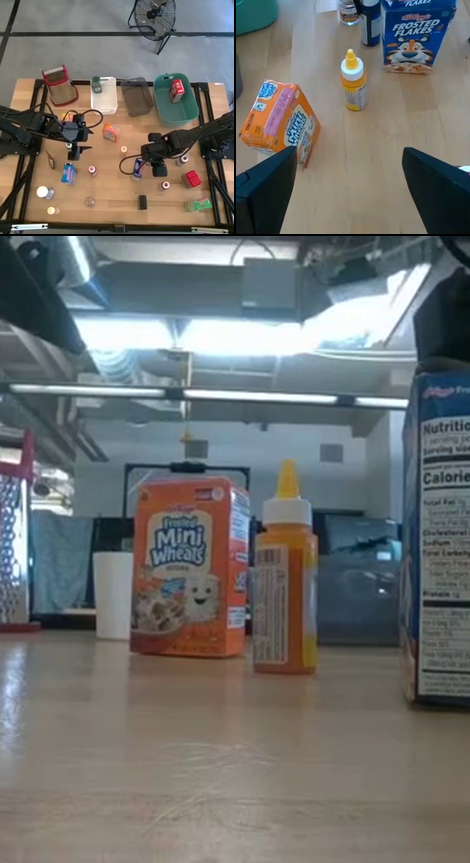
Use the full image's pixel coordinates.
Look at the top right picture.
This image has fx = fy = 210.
- Is the robot's tool lined up with the yellow bottle at (353, 81), allowing 0.9cm of error?
- No
